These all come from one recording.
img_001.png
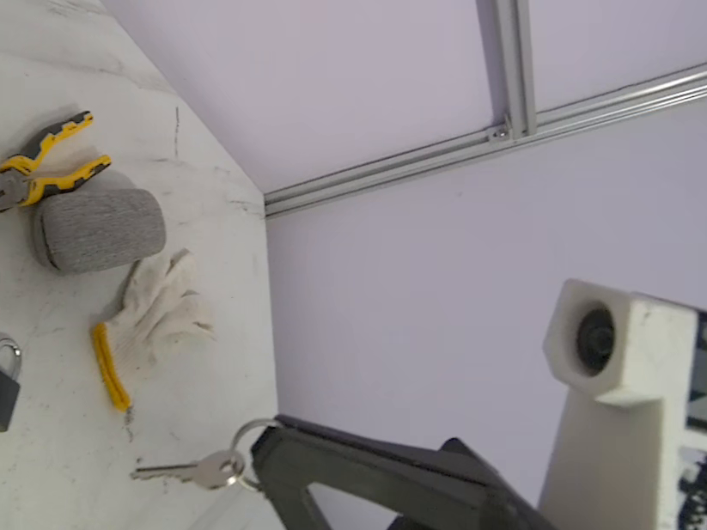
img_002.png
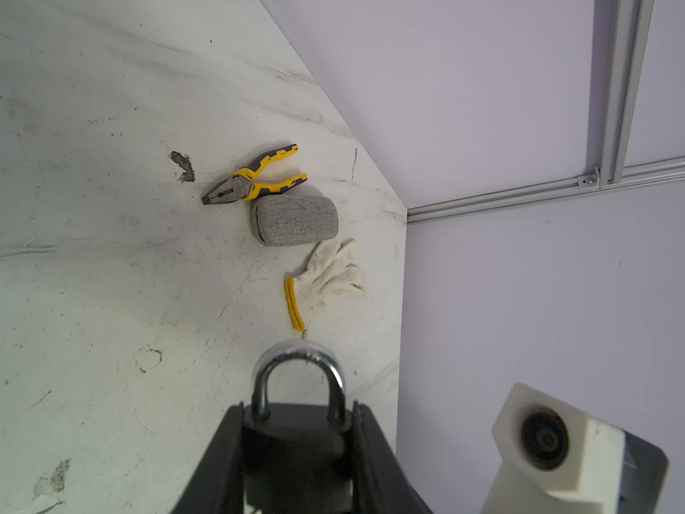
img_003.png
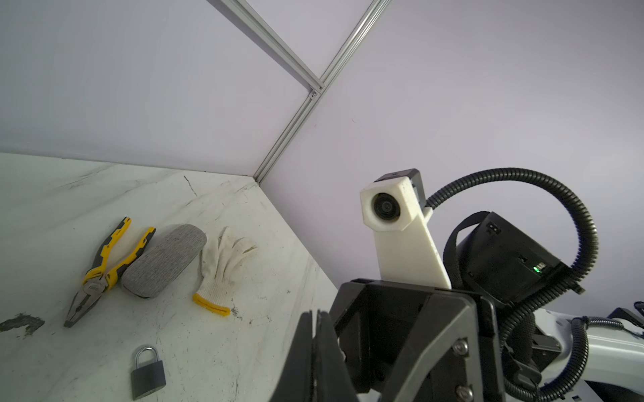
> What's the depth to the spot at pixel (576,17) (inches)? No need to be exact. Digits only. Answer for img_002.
17
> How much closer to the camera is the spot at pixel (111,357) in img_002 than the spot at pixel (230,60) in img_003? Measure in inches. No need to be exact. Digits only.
11
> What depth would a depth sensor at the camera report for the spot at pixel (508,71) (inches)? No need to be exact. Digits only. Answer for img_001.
30
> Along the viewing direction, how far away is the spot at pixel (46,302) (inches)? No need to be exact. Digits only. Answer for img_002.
8
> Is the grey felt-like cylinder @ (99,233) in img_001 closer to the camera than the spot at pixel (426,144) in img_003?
yes
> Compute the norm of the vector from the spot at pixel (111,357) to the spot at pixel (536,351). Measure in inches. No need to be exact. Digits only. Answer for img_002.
28
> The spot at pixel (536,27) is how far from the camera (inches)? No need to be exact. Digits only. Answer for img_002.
18
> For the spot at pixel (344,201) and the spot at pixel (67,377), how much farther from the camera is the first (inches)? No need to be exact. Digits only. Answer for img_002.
14
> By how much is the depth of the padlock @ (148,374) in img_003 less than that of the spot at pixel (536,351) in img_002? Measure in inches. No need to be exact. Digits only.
15
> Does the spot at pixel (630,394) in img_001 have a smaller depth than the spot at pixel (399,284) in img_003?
no
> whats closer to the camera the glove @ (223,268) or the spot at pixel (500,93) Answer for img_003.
glove @ (223,268)
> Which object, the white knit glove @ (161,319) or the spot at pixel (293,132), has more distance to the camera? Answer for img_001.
spot at pixel (293,132)
